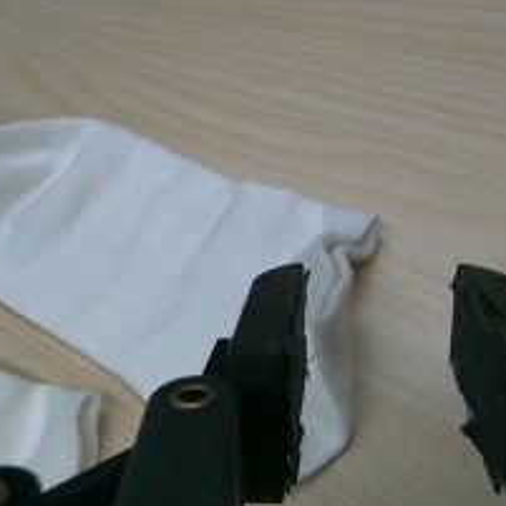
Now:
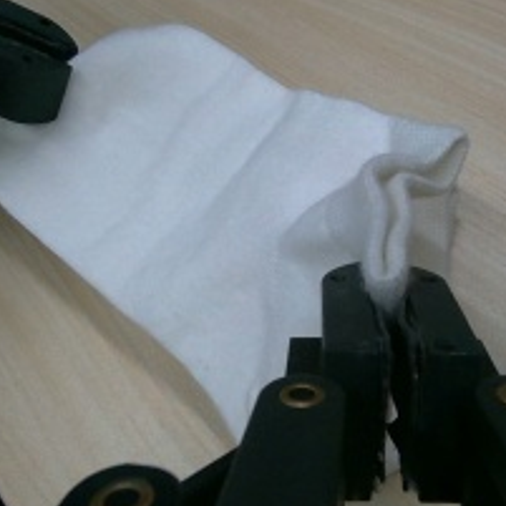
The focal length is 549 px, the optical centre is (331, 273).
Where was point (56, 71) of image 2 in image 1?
moved
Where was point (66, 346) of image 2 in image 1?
out of view
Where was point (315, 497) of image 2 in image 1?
on the gripper
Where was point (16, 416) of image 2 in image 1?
out of view
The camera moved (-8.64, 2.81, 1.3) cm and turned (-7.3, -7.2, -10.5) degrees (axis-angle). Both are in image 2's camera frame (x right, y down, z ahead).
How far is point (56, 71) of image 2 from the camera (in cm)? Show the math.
Match in image 1: it moved, so can't triangulate
Depth by eye ≈ 15.8 cm
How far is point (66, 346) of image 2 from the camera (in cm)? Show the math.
Match in image 1: out of view, so can't triangulate
Depth by eye ≈ 16.7 cm
